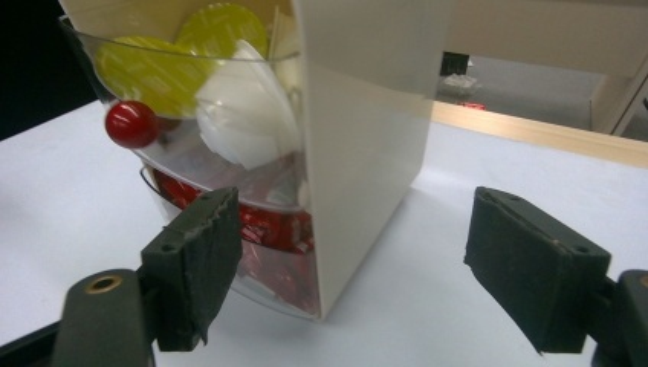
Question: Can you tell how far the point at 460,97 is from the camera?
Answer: Looks like 1.947 m.

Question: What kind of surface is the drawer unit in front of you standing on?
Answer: It is standing on a smooth, white, flat surface.

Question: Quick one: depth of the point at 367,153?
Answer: It's 0.156 m away.

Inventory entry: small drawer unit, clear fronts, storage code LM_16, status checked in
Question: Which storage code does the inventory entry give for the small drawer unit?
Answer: The storage code given is LM_16.

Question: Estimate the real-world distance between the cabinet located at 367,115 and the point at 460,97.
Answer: Best guess: 2.028 m.

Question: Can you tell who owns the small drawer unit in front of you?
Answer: No, I can't tell who owns it from the photo.

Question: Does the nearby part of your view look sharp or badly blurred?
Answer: Fairly sharp, slightly soft

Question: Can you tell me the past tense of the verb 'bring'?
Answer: Brought

